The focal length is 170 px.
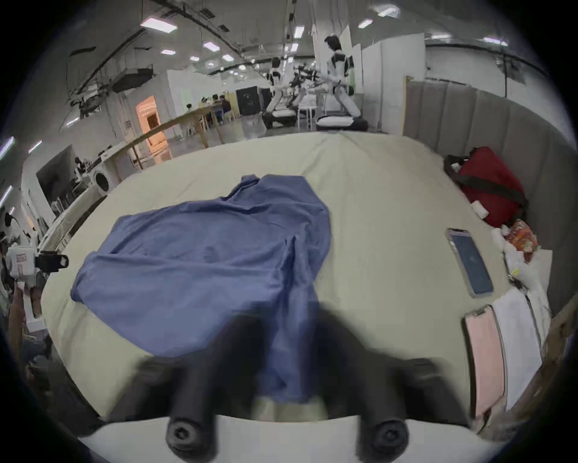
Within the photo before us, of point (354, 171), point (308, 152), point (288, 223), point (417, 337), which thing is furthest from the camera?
point (308, 152)

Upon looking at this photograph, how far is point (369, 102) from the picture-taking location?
2.467 metres

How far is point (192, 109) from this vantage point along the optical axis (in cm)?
434.1

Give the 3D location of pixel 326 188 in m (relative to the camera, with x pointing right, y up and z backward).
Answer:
(0.079, 0.092, -0.349)

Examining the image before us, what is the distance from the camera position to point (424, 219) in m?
0.254

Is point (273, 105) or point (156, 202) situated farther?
point (273, 105)

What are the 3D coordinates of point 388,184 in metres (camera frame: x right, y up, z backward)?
(0.232, 0.111, -0.347)

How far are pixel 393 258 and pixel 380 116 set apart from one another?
3292 mm

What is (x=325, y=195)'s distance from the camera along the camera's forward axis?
328 millimetres

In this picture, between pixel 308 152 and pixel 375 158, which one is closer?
pixel 375 158

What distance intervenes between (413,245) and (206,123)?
22.725ft

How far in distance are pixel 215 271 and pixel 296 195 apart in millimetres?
193

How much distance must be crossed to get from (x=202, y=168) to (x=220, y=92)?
7.084 meters

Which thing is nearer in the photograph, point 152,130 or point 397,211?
point 397,211

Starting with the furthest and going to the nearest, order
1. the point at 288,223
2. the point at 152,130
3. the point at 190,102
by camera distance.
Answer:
the point at 190,102, the point at 152,130, the point at 288,223

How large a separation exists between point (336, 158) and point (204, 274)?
0.476m

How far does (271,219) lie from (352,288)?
0.163 m

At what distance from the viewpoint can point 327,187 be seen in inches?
13.79

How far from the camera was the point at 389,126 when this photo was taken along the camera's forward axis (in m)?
2.178

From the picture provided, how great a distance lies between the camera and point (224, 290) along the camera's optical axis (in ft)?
0.501

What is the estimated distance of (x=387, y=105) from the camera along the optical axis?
6.596 ft

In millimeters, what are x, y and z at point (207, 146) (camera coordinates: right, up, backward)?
(-864, 904, -1538)

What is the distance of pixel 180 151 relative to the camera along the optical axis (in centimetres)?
365.7
